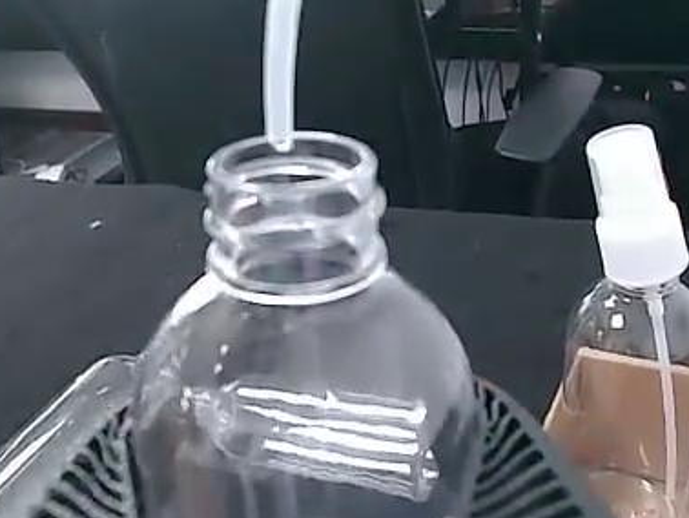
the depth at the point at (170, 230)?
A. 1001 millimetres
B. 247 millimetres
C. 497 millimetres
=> C.
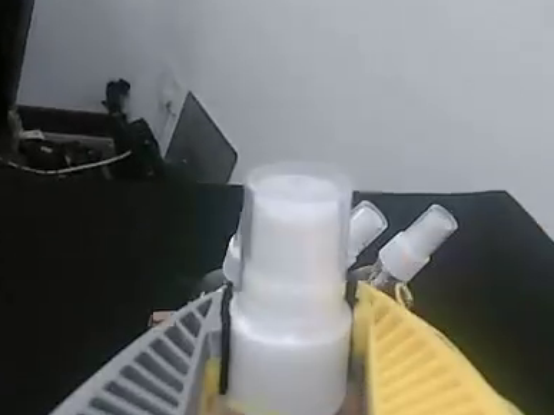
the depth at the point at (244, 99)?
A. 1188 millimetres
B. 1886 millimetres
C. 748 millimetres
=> A.
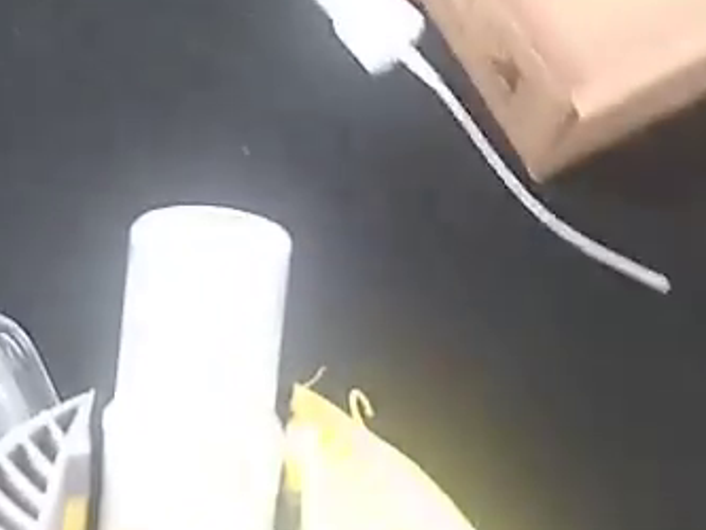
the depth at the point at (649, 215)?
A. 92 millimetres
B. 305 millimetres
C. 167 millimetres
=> B.
